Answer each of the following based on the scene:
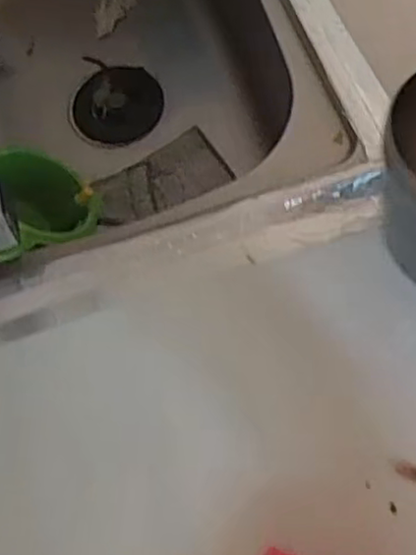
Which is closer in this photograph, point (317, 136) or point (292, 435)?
point (292, 435)

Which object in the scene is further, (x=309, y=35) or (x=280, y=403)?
(x=309, y=35)

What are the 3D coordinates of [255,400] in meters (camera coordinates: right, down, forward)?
(0.031, 0.080, 0.470)

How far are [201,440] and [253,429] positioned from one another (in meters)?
0.034

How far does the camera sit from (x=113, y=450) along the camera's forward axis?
18.55 inches

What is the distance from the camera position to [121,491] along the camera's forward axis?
1.518 feet

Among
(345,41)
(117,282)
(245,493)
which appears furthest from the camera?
(345,41)

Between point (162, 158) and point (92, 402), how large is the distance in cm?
34.9

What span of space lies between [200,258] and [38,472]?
0.583 feet

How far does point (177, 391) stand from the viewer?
0.475 meters

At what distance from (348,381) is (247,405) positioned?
69 mm

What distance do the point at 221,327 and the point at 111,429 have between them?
99 mm

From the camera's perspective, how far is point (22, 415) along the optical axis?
481 mm

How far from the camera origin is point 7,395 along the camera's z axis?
1.603ft

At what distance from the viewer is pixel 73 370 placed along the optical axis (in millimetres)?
492

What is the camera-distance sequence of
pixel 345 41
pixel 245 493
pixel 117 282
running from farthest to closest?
1. pixel 345 41
2. pixel 117 282
3. pixel 245 493

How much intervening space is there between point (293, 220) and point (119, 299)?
0.140m

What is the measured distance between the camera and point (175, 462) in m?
0.463

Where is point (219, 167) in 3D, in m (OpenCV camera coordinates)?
(0.013, -0.121, 0.750)

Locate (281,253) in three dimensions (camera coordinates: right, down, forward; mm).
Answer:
(54, -18, 509)

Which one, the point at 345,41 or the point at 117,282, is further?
the point at 345,41

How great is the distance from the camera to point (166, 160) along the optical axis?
2.480ft

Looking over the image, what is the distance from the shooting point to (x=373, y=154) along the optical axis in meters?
0.519
